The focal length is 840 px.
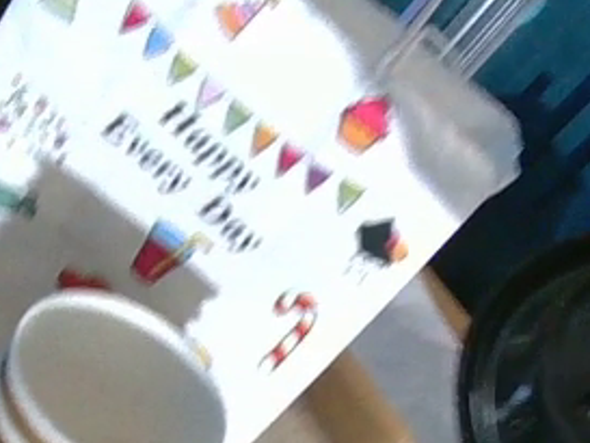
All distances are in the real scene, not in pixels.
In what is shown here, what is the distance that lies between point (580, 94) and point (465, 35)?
12.8 cm

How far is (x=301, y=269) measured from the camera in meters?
0.39

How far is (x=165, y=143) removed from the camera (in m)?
0.38

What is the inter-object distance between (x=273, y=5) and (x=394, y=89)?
0.06 metres

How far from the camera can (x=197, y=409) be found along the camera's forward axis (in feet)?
1.11

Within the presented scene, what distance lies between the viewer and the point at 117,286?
0.42 metres

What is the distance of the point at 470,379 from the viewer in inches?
6.87

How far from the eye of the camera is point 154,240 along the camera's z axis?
15.87 inches

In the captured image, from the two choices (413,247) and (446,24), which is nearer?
(413,247)

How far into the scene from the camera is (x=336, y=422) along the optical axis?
604 millimetres

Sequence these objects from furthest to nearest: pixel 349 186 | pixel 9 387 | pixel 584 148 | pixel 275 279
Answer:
pixel 584 148
pixel 275 279
pixel 349 186
pixel 9 387

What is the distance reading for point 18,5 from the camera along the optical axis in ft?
1.25

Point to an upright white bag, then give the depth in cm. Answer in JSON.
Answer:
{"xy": [180, 115], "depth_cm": 37.7}

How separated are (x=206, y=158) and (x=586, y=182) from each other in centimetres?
49.2

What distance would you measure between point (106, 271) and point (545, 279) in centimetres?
28.8

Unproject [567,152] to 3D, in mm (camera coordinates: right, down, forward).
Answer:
(257, -65, 778)

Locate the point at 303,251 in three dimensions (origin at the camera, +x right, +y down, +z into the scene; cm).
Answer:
(0.5, 1.4, 38.2)
